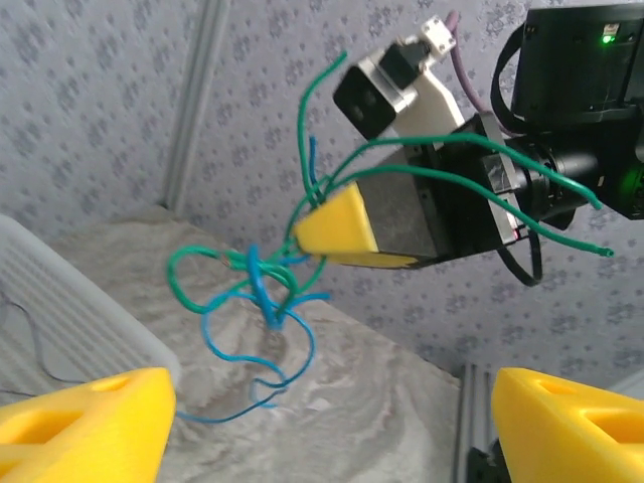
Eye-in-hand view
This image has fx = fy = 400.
- Okay, the point at [179, 243] versus the point at [583, 254]: which one's closer to the camera?
= point at [583, 254]
- What depth would a depth sensor at the camera report for the point at [446, 128]? Use mm. A rough figure will do. Digits only.
= 224
- If you measured from the camera, would the point at [190, 438] or the point at [267, 388] be closer?
= point at [190, 438]
